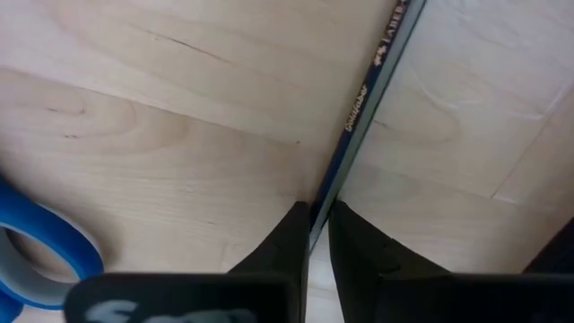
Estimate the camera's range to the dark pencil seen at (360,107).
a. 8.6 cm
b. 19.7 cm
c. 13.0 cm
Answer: a
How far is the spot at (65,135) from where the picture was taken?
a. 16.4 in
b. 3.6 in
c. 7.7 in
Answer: b
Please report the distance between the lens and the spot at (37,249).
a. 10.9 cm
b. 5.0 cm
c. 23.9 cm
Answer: a
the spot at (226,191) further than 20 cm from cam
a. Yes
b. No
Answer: b
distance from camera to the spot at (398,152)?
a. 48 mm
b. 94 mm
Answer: b
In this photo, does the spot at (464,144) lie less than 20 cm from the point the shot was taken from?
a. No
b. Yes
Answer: b
